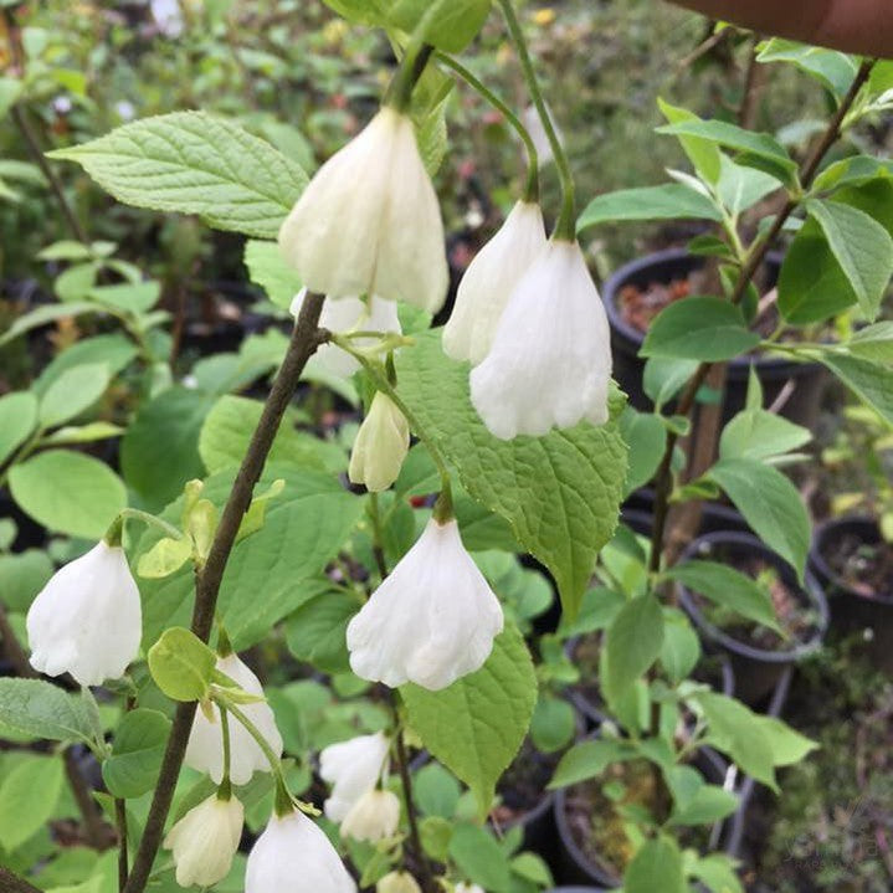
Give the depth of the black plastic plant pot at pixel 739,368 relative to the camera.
approximately 94.7 cm
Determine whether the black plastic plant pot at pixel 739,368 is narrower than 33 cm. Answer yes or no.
yes
